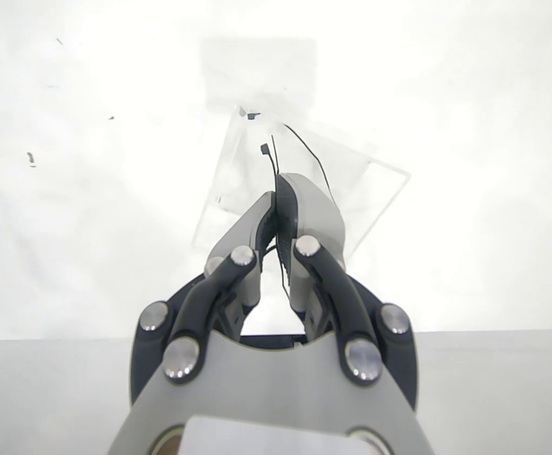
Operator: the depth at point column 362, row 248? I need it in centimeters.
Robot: 19.9 cm
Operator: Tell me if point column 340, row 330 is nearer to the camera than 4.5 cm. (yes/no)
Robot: No
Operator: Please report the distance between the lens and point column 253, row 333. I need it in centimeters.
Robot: 27.3 cm
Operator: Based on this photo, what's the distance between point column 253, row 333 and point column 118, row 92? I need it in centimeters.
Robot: 24.6 cm
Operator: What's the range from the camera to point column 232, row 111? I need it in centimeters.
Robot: 14.2 cm
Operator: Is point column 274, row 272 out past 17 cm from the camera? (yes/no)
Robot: Yes
